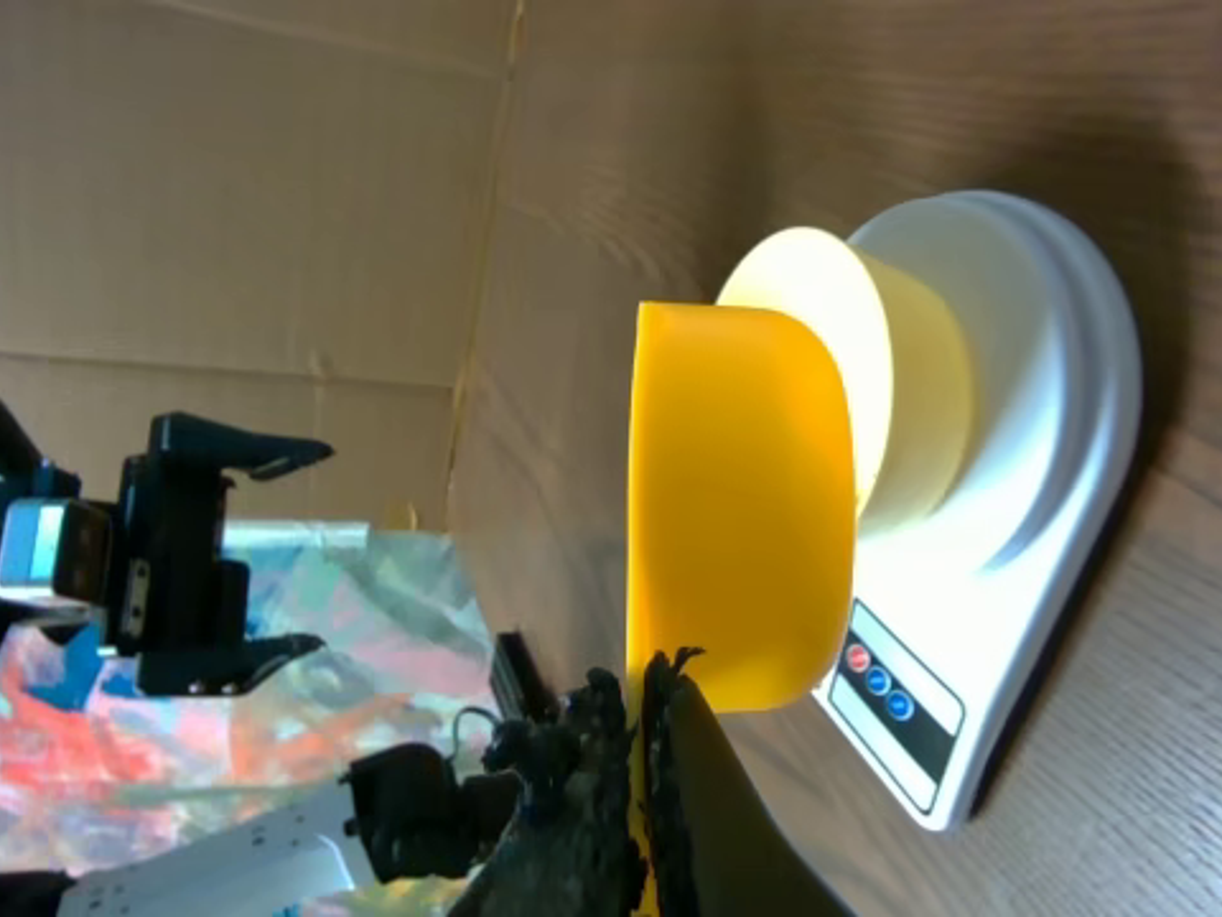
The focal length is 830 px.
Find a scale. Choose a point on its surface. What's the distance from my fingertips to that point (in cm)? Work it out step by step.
Where the fingertips would meet: at (608, 757), depth ~ 9.5 cm
Scale: at (966, 574), depth ~ 27.4 cm
Forward = object depth - fingertip depth = 27.4 - 9.5 = 17.9 cm
Right of the fingertips ~ 11.8 cm
Down from the fingertips ~ 0.5 cm
Total distance = sqrt(forward**2 + right**2 + down**2) = sqrt(17.9**2 + 11.8**2 + 0.5**2) = 21.4 cm
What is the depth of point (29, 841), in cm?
115.2
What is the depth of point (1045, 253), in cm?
25.4
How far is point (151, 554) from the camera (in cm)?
40.1
